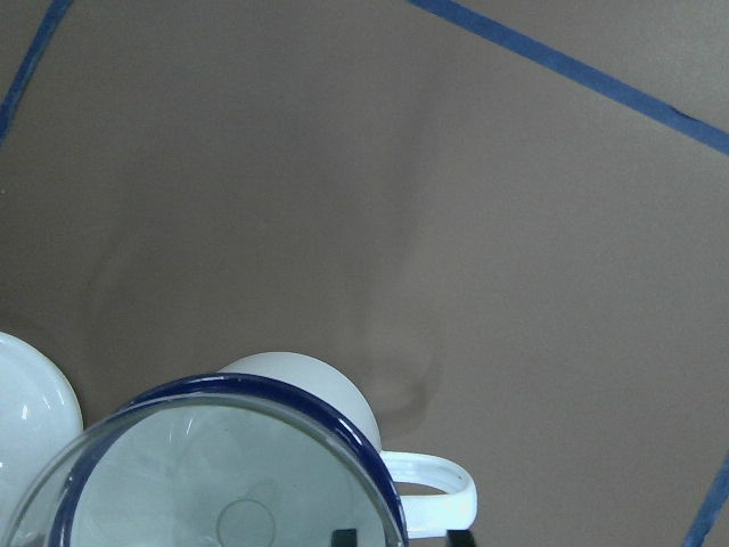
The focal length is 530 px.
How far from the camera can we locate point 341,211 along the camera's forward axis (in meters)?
0.26

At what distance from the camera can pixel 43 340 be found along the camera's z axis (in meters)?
0.26

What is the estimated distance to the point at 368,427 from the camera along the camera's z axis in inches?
9.75

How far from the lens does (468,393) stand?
258 millimetres

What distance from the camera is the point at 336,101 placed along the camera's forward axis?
25.9 centimetres

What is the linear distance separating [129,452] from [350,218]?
0.14 metres

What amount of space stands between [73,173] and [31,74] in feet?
0.18

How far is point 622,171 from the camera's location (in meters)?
0.26

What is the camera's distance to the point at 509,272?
0.26 m

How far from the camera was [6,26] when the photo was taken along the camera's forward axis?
26.2 centimetres

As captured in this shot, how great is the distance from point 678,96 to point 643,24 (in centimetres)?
3.9

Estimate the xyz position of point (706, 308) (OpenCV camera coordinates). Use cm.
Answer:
(16.6, 1.5, 25.7)

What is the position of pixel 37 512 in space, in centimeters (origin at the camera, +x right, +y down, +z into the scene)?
(-10.7, 7.7, 17.2)

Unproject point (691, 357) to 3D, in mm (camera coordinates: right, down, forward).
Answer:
(159, 39, 257)

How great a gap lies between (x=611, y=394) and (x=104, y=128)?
0.920ft

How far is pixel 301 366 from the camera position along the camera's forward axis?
25.1cm

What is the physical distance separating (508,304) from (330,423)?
126 mm

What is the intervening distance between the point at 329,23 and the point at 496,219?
126 mm
